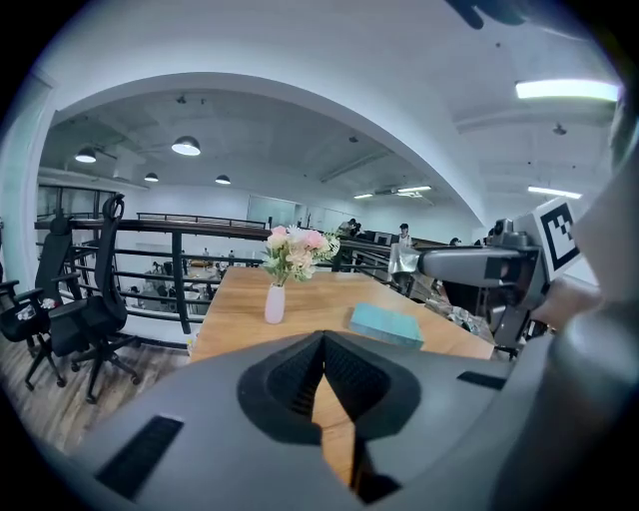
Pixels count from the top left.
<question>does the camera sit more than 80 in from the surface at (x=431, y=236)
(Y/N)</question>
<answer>Y</answer>
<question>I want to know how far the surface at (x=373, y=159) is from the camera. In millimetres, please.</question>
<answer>From the viewpoint of this photo, the surface at (x=373, y=159) is 3475 mm away.</answer>
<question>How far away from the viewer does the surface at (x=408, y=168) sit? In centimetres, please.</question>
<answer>The surface at (x=408, y=168) sits 352.9 cm from the camera.</answer>
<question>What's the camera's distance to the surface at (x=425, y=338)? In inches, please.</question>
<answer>Looking through the camera, the surface at (x=425, y=338) is about 17.2 in away.</answer>
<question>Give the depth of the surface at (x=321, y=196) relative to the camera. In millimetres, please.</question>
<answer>The camera is separated from the surface at (x=321, y=196) by 5892 mm.</answer>
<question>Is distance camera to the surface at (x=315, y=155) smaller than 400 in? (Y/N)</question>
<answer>Y</answer>
